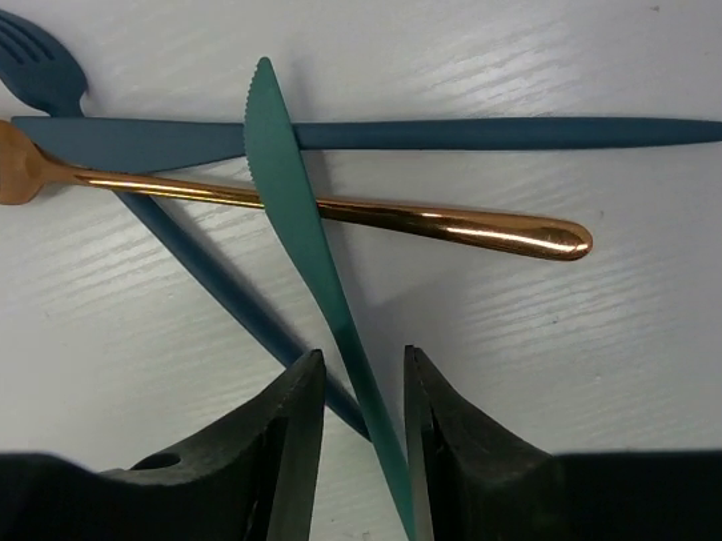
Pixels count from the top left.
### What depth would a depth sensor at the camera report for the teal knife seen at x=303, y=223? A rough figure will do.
15 cm

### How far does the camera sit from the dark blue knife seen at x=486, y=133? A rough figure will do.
14 cm

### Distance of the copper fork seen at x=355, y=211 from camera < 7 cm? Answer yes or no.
no

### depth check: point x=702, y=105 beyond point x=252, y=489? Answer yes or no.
yes

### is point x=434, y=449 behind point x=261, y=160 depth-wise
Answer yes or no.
no

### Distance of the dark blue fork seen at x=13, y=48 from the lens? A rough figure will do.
14 cm

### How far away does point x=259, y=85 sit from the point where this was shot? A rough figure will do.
14 cm

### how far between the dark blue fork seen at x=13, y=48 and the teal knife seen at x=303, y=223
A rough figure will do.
9 cm

